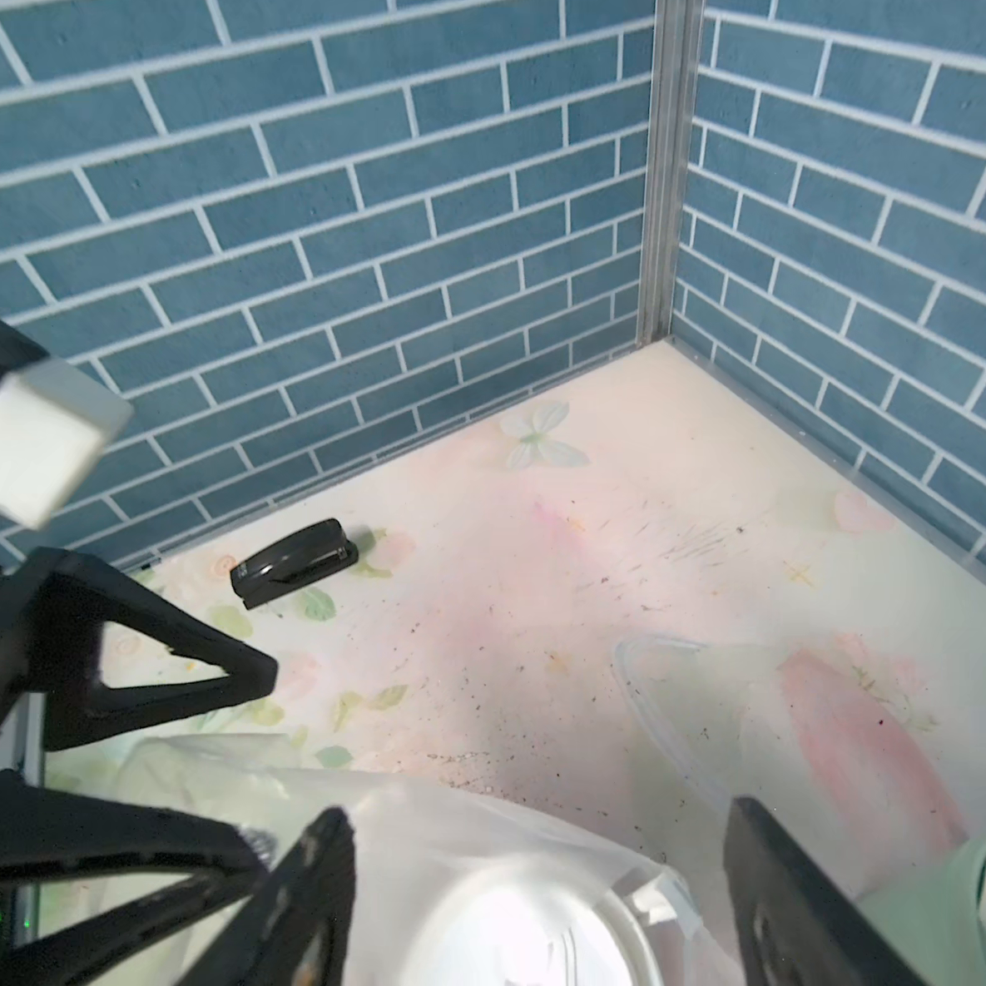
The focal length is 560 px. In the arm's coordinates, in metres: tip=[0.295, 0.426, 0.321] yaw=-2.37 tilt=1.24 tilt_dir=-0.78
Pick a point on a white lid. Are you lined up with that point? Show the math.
White lid: pixel (522, 929)
Going straight down, the gripper lands at: (549, 950)
Error right in the picture ≈ -0.009 m
Error up in the picture ≈ 0.006 m
Picture right, in the arm's axes = (cos(yaw), sin(yaw)) = (cos(-2.37), sin(-2.37)) = (-0.717, -0.697)
Picture up, in the arm's axes = (-sin(yaw), cos(yaw)) = (0.697, -0.717)
Move = error right × picture right + error up × picture up = -0.009 × (-0.717, -0.697) + 0.006 × (0.697, -0.717) = (0.011, 0.002) m
New position = tip + move = (0.295, 0.426) + (0.011, 0.002) = (0.306, 0.428) m
Length of the move = √(0.011² + 0.002²) = 0.011 m
Lined up (within 0.02 m)? 0.011 < 0.02, so yes
